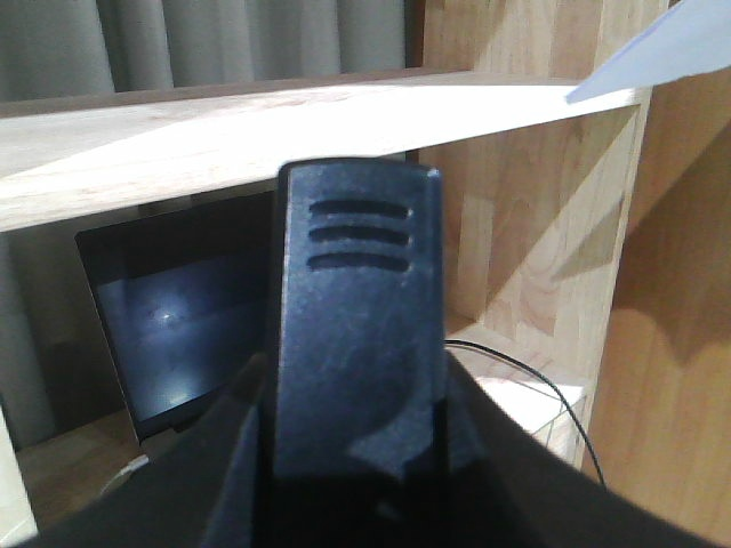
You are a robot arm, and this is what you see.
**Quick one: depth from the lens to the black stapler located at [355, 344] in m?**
about 0.098 m

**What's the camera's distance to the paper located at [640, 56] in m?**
about 0.327 m

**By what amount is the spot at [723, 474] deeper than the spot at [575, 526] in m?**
about 0.630 m

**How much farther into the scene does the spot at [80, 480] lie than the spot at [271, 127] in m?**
about 0.168 m

